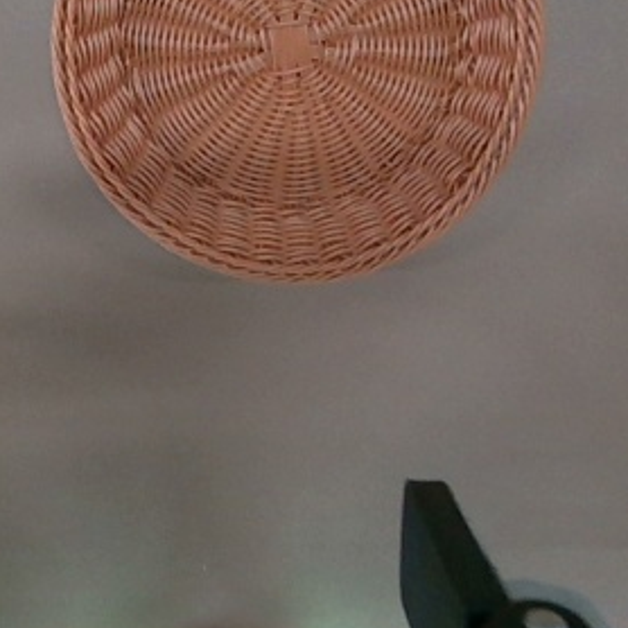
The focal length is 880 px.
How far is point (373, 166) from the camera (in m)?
0.58
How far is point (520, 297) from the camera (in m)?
0.62
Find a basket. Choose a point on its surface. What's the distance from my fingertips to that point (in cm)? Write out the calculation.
Where the fingertips would meet: pixel (151, 493), depth ~ 16.3 cm
Basket: pixel (297, 10), depth ~ 55.6 cm
Forward = object depth - fingertip depth = 55.6 - 16.3 = 39.3 cm
Right of the fingertips ~ 6.3 cm
Down from the fingertips ~ -18.1 cm
Total distance = sqrt(forward**2 + right**2 + down**2) = sqrt(39.3**2 + 6.3**2 + (-18.1)**2) = 43.7 cm
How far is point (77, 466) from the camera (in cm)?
67.4
